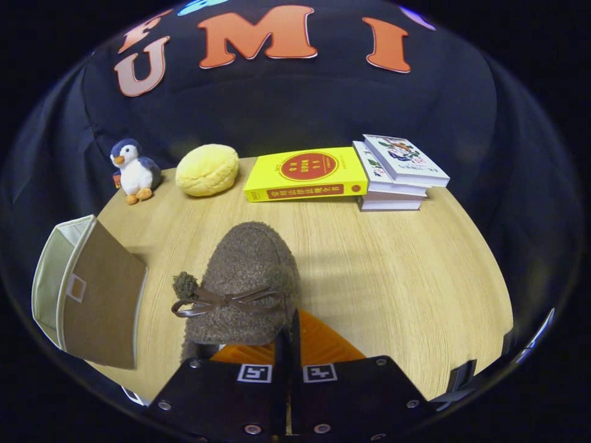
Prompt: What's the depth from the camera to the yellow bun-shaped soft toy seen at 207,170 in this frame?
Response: around 16.1 inches

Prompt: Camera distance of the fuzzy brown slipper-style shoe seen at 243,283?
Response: around 4.9 inches

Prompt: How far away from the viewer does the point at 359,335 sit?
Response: around 8.8 inches

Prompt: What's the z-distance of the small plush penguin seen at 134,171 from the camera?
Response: around 17.0 inches

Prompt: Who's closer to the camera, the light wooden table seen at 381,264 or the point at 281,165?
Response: the light wooden table seen at 381,264

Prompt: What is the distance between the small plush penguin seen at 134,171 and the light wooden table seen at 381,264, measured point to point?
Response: around 26.5 inches

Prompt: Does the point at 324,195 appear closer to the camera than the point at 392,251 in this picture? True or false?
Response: false

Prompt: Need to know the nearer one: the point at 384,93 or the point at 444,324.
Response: the point at 444,324

